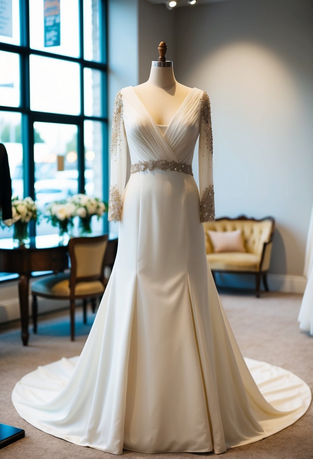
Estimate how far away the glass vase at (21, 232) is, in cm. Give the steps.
Endpoints: (20, 220), (20, 248)
Physical span: about 25.1 cm
Apparent span = 248 - 220 = 28 px
Focal length: about 530 px
Distance from the camera = focal length * physical span / apparent span = 530 * 25.1 / 28 = 475.1 cm
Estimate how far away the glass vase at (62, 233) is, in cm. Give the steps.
Endpoints: (63, 219), (63, 244)
Physical span: about 23.9 cm
Apparent span = 244 - 219 = 25 px
Distance from the camera = focal length * physical span / apparent span = 530 * 23.9 / 25 = 506.7 cm
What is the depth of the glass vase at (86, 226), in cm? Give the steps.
Endpoints: (87, 216), (87, 233)
Physical span: about 17.3 cm
Apparent span = 233 - 216 = 17 px
Distance from the camera = focal length * physical span / apparent span = 530 * 17.3 / 17 = 539.4 cm
